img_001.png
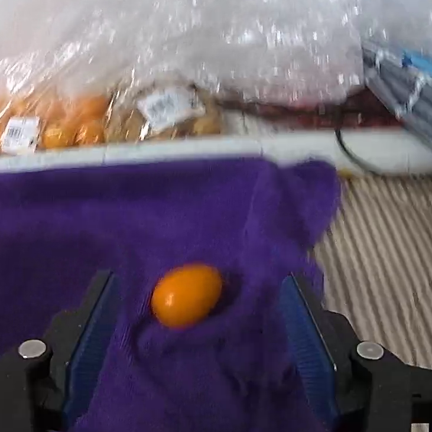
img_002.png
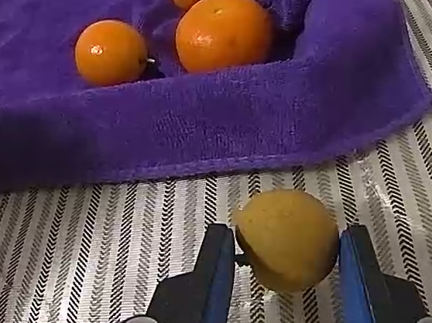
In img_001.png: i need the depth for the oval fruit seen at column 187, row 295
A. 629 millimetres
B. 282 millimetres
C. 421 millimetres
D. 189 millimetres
D.
